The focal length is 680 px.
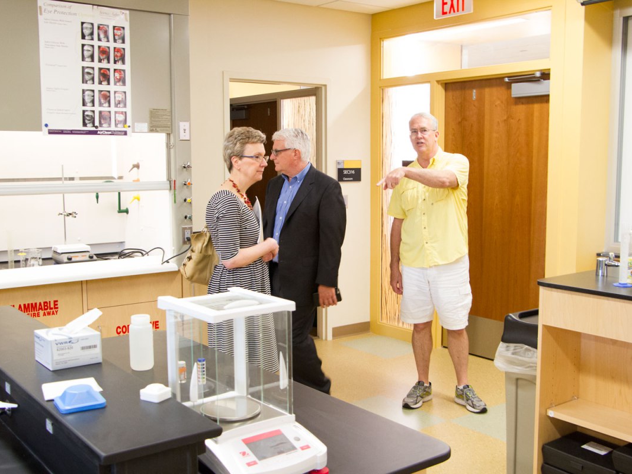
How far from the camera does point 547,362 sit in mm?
2713

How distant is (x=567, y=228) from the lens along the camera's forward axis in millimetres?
4176

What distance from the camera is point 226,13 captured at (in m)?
4.77

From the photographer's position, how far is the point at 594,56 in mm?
4084

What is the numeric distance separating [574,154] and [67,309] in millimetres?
3156

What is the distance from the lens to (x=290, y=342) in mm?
1750

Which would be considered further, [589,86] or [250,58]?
[250,58]

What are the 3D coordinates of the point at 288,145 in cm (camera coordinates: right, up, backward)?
(-14, 47, -348)

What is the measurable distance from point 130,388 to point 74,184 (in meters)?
2.73

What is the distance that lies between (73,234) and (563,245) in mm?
3190

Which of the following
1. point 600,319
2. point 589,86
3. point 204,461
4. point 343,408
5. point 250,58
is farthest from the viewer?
point 250,58

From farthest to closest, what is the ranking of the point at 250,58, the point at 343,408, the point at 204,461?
1. the point at 250,58
2. the point at 343,408
3. the point at 204,461

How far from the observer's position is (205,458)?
1576 mm

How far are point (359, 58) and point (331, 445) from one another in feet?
14.0

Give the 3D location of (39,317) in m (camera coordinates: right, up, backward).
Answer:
(-1.56, -0.45, -3.83)

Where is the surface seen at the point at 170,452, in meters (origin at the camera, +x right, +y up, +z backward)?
(-0.29, -0.44, -1.37)

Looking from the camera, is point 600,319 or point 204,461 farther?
point 600,319

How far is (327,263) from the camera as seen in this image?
11.5 ft

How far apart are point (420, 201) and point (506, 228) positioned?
1.14m

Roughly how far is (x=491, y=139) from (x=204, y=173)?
2031 millimetres

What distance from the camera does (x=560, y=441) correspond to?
9.02ft

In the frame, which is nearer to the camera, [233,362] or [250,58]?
[233,362]

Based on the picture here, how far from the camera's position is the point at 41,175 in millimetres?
4268
